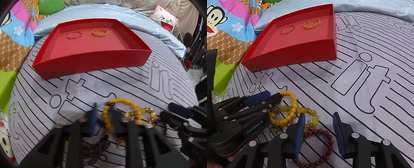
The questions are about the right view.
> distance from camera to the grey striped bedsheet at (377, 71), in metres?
approx. 0.156 metres
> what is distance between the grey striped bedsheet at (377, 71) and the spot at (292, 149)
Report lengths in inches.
approx. 6.9 inches
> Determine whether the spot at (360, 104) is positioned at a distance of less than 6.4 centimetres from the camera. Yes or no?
no
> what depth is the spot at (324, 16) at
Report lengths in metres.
approx. 0.317 metres
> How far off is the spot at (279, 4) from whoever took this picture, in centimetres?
approx. 60.7 centimetres
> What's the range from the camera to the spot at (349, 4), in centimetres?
approx. 27.9 centimetres
